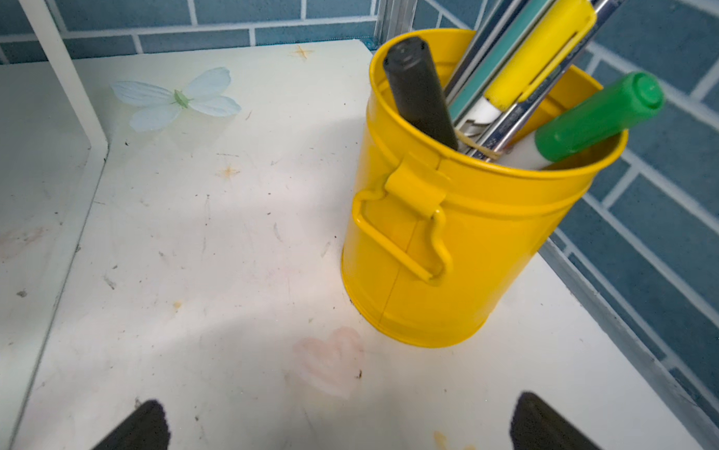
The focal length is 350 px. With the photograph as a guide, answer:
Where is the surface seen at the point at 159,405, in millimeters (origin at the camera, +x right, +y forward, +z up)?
(-52, 89, -44)

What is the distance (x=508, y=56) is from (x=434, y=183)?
6.3 cm

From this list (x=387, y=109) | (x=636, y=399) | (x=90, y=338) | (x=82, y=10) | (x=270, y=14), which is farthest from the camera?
(x=270, y=14)

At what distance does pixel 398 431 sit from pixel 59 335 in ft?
0.563

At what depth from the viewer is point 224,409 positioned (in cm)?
16.0

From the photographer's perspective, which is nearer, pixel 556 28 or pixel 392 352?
pixel 556 28

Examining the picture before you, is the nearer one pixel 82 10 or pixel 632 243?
pixel 632 243

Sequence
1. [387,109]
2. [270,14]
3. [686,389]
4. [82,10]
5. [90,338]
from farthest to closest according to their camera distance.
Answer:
[270,14] > [82,10] > [686,389] > [90,338] > [387,109]

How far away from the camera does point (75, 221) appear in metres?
0.208

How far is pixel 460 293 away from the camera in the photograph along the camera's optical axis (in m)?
0.153

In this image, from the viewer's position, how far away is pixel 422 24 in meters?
0.427

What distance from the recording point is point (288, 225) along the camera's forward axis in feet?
0.761

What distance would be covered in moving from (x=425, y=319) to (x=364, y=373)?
0.135 feet

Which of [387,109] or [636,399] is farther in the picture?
[636,399]

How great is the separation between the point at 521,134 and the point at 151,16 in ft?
1.266

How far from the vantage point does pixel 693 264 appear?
235mm

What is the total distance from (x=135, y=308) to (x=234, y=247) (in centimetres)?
6.1

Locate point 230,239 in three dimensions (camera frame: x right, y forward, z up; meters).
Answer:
(-0.082, 0.218, -0.009)

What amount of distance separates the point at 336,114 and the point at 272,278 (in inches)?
6.78

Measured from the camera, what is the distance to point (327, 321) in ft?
0.641

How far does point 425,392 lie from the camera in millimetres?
180

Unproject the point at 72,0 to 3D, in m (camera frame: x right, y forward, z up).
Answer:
(-0.279, 0.315, 0.204)

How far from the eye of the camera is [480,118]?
0.145 m
